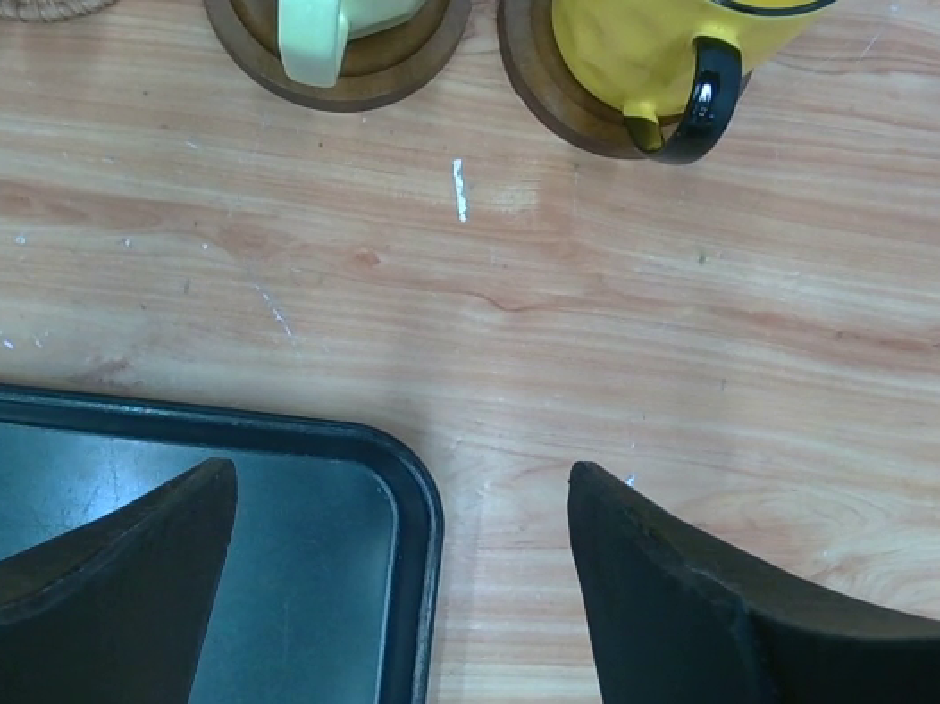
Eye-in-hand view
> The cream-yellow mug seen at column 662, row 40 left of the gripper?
No
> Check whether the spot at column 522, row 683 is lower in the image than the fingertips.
Yes.
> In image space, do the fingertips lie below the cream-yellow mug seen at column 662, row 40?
Yes.
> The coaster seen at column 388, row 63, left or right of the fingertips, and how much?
My estimate is 1.0cm to the left.
